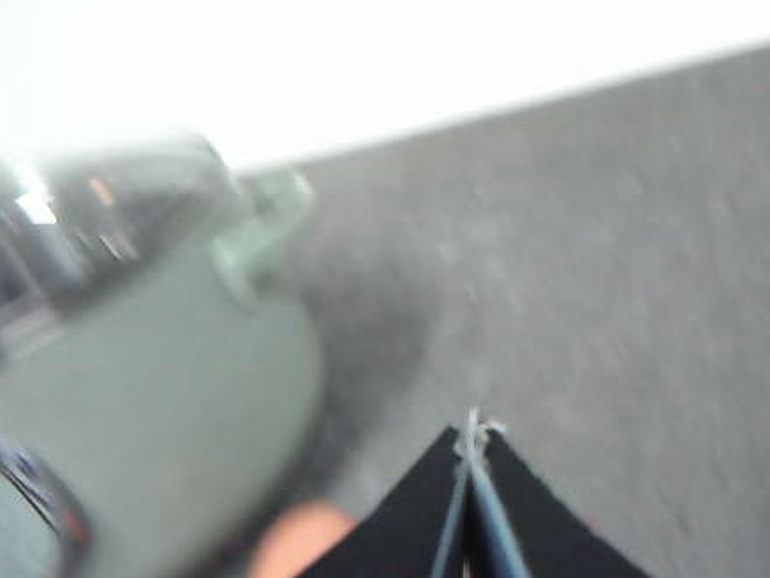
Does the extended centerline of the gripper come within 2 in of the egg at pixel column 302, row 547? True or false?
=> false
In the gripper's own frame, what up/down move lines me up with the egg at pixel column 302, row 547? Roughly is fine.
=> down by 12 cm
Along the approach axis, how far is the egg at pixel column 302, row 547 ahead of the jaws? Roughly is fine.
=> 12 cm
